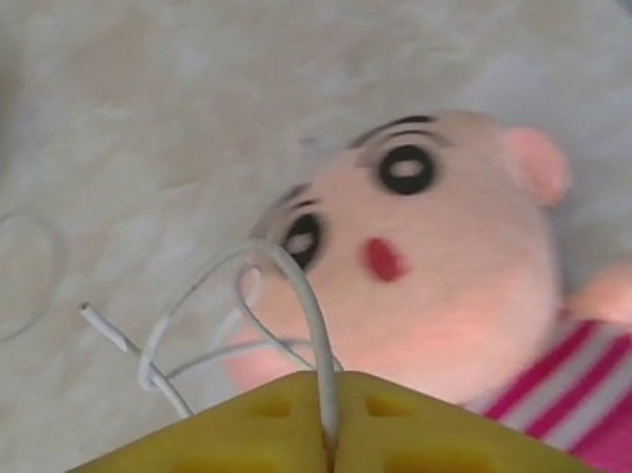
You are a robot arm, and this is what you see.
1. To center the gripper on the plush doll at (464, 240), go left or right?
I'm going with right.
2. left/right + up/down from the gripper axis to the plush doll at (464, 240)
The gripper should go 4.6 centimeters right and 5.5 centimeters down.
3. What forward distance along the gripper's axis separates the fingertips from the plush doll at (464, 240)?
12.1 centimeters more.
